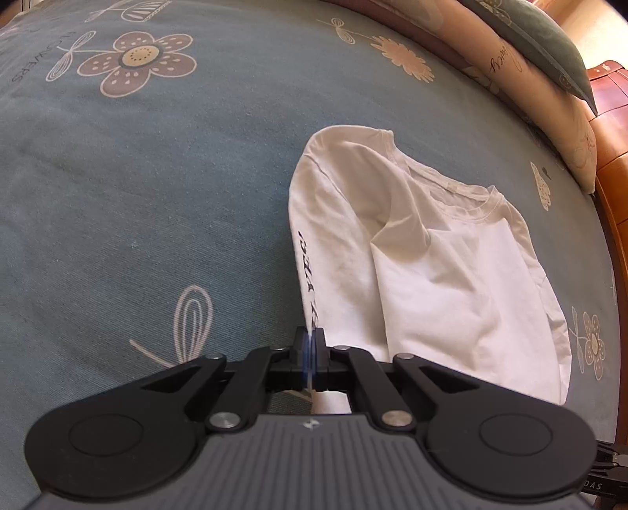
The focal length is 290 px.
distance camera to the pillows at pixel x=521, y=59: 46.3 centimetres
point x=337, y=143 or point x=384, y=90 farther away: point x=384, y=90
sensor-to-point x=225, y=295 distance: 20.6 centimetres
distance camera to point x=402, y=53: 46.3 centimetres
